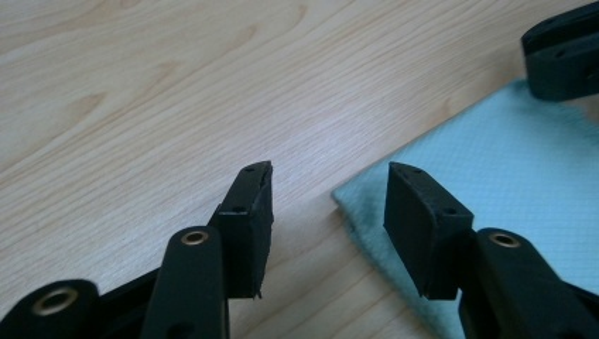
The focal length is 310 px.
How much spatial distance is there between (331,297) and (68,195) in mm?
108

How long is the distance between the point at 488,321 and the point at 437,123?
103 mm

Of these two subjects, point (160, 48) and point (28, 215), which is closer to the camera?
point (28, 215)

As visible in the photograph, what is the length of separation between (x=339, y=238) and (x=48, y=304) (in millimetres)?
87

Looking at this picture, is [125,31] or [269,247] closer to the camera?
[269,247]

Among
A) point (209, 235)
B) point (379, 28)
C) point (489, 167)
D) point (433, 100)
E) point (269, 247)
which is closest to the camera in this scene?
point (209, 235)

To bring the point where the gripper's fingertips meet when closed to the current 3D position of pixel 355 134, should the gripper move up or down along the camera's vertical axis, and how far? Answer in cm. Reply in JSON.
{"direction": "up", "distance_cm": 2.3}

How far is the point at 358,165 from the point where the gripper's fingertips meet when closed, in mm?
25

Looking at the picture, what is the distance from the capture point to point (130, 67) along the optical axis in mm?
150

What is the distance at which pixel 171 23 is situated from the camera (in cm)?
16.6

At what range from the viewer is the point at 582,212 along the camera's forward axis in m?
0.12

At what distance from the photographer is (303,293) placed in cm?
10.7

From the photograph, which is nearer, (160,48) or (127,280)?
(127,280)

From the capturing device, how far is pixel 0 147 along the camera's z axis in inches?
4.99

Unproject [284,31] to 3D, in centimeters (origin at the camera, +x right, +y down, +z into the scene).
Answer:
(-0.8, -7.5, 16.7)

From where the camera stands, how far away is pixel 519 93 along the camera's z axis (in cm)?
14.8

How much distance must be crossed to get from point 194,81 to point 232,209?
9.9 cm

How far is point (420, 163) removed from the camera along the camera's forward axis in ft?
0.37

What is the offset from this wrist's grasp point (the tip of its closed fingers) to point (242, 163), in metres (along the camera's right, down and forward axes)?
(-0.034, -0.010, 0.016)

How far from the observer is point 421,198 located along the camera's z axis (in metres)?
0.07

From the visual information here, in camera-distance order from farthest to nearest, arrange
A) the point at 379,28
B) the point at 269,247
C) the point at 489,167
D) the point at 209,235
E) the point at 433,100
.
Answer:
the point at 379,28, the point at 433,100, the point at 489,167, the point at 269,247, the point at 209,235

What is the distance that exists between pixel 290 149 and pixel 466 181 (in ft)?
0.23

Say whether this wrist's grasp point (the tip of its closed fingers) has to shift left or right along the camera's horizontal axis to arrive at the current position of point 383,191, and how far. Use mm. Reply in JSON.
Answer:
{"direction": "right", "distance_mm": 18}

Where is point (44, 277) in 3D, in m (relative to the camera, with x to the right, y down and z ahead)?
(-0.088, 0.037, 0.105)

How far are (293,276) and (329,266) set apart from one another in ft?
0.04

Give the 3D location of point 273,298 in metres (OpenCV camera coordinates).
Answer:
(-0.009, 0.045, 0.106)

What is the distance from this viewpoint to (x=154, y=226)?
11.5cm
